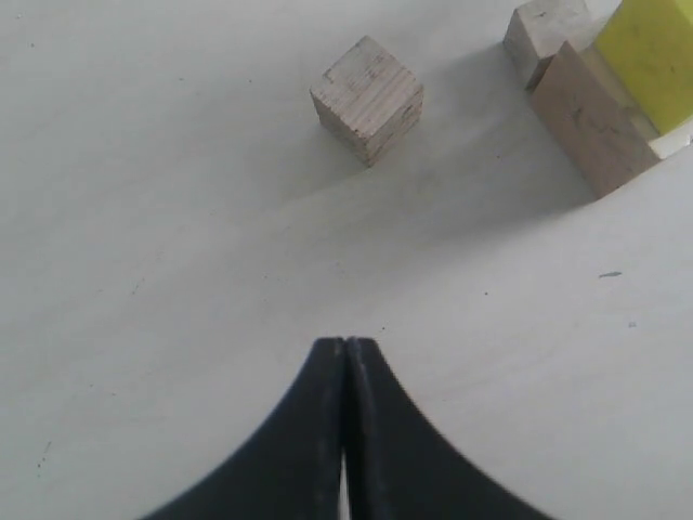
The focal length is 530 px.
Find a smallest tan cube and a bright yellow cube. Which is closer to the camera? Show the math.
Smallest tan cube: pixel (366, 98), depth ≈ 31.9 cm
Bright yellow cube: pixel (645, 40), depth ≈ 24.5 cm
Comparison: 24.5 < 31.9
Closer to the camera: bright yellow cube
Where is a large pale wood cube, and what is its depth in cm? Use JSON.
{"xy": [543, 24], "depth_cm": 32.7}
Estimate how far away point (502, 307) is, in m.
0.34
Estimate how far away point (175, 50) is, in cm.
39.2
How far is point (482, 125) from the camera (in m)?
0.36
